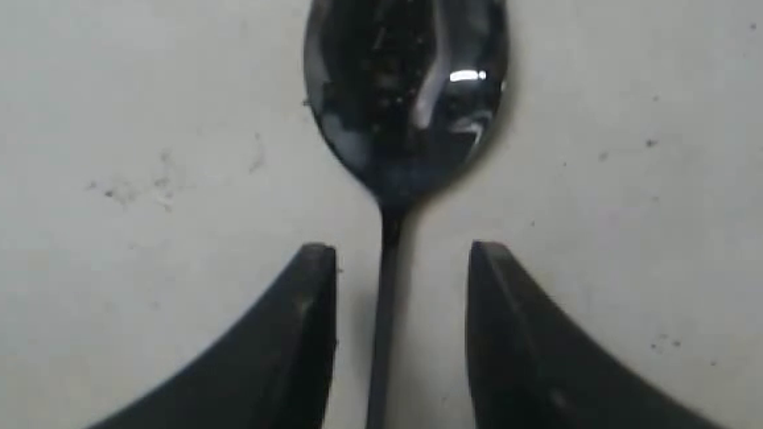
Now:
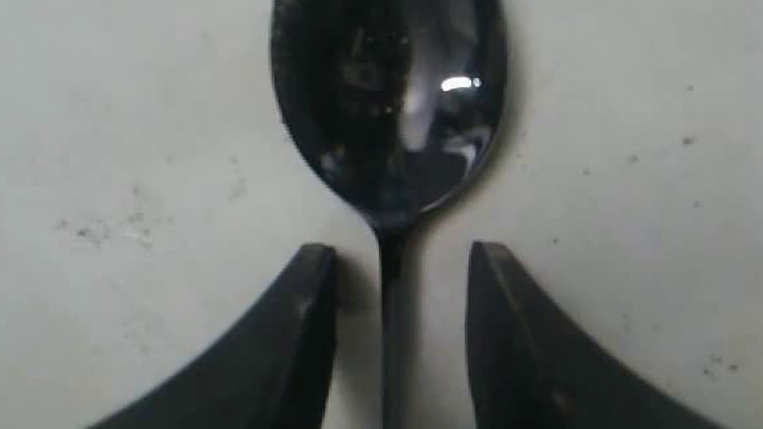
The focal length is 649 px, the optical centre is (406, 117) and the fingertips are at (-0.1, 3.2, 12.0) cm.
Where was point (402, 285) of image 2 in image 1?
[399, 255]
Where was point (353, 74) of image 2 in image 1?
[372, 67]
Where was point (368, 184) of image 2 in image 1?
[378, 163]
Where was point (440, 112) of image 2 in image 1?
[448, 99]
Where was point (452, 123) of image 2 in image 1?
[458, 107]
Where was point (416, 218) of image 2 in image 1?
[417, 195]
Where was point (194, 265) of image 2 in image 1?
[212, 230]
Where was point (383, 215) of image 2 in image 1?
[387, 193]
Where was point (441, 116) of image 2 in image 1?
[449, 102]
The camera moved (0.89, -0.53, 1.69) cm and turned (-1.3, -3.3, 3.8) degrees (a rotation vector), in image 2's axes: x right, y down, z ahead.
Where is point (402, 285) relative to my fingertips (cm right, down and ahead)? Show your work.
Same point in image 1: (399, 255)
Lens distortion: small
Corrected for the turn = (399, 255) rotated by (1.3, 3.3, -3.8) degrees = (445, 239)
Disparity in y = 239 − 285 = -46 px
Pixels from centre = 239 − 117 = 122 px
Depth = (focal length × move down − pixels from centre × move ahead) / disparity = (649 × (-0.53) − 122 × 1.69) / (-46) = (-343.97 − 206.18) / (-46) = -550.15 / (-46) = 12.0 cm
Right of the camera = (x − centre x) × depth / focal length = (402 − 406) × 12.0 / 649 = -0.1 cm
Down from the camera = (y − centre y) × depth / focal length = (285 − 117) × 12.0 / 649 = 3.1 cm
Offset = (right, down, depth) − fingertips = (-0.1, 3.1, 12.0) − (-0.1, 3.2, 12.0) = (0.0, -0.1, 0.0) cm
If I closed now, would that point be between the fingertips? yes
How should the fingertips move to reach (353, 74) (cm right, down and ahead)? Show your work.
Same point in image 1: (372, 67)
Lens distortion: small
Corrected for the turn = (372, 67) rotated by (1.3, 3.3, -3.8) degrees = (406, 53)
Disparity in x = 406 − 353 = 53 px
Pixels from centre = 406 − 406 = 0 px
Depth = (focal length × move right − pixels from centre × move ahead) / disparity = (649 × 0.89 − 0 × 1.69) / 53 = (577.61 − 0) / 53 = 577.61 / 53 = 10.9 cm
Right of the camera = (x − centre x) × depth / focal length = (353 − 406) × 10.9 / 649 = -0.9 cm
Down from the camera = (y − centre y) × depth / focal length = (74 − 117) × 10.9 / 649 = -0.7 cm
Offset = (right, down, depth) − fingertips = (-0.9, -0.7, 10.9) − (-0.1, 3.2, 12.0) = (-0.8, -3.9, -1.1) cm
If I closed now, would that point be between the fingertips? no
